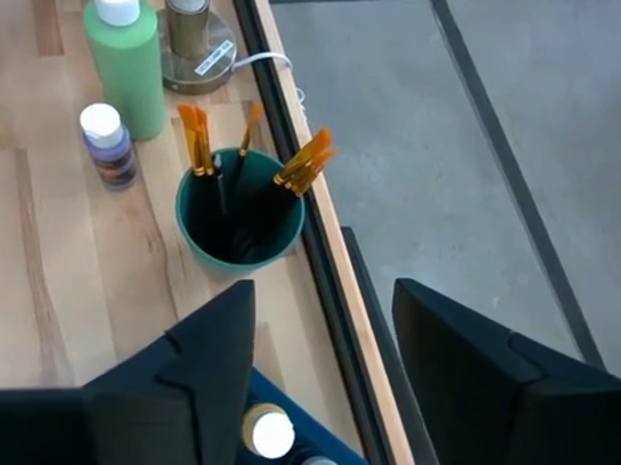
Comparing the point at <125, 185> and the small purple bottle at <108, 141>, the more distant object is the point at <125, 185>.
